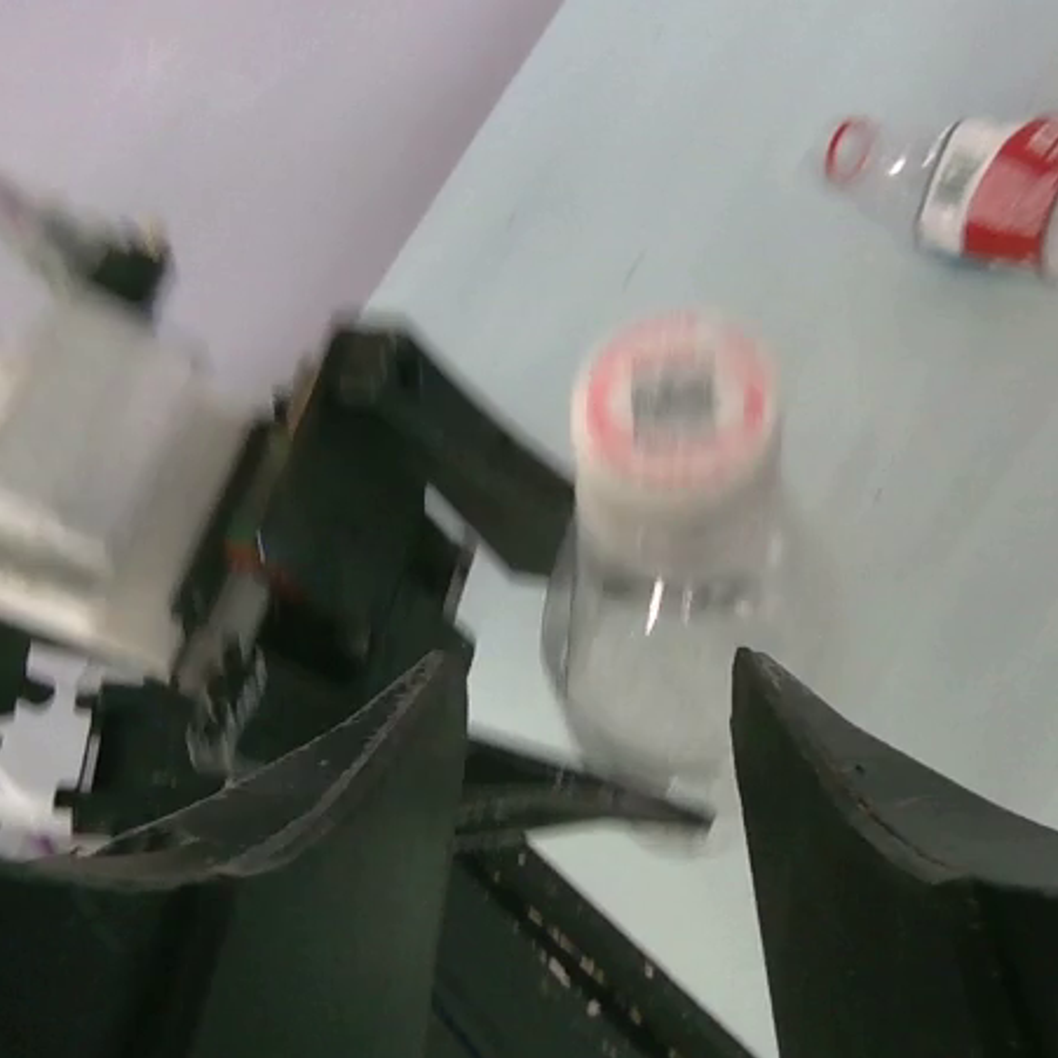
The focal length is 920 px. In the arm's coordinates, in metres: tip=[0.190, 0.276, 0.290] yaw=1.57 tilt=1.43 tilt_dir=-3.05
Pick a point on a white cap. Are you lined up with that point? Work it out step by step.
White cap: pixel (674, 399)
Going straight down, the gripper lands at: (989, 900)
Error right in the image ~ 0.032 m (measured parallel to the ground, though from here the point appears left of the landing spot)
Error up in the image ~ 0.020 m
Image right, in the arm's axes = (cos(yaw), sin(yaw)) = (cos(1.57), sin(1.57)) = (0.001, 1.000)
Image up, in the arm's axes = (-sin(yaw), cos(yaw)) = (-1.000, 0.001)
Move = error right * image right + error up * image up = 0.032 * (0.001, 1.000) + 0.020 * (-1.000, 0.001) = (-0.020, 0.032) m
Goal = tip + move = (0.190, 0.276) + (-0.020, 0.032) = (0.170, 0.308) m
Length of the move = sqrt((-0.020)**2 + 0.032**2) = 0.038 m
Lined up (within 0.02 m)? 0.038 >= 0.02, so no
